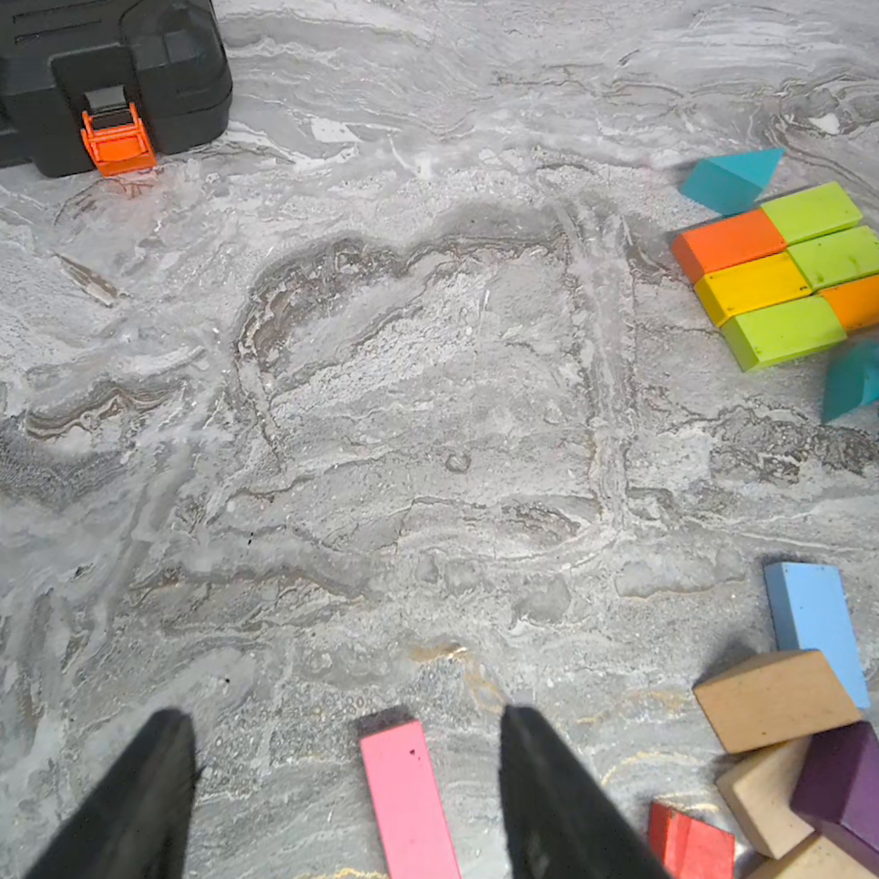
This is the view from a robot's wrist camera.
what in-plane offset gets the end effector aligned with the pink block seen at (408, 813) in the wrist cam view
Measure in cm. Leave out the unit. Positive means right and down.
+2.5, +17.8
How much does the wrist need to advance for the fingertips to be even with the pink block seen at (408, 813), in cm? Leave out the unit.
9.6
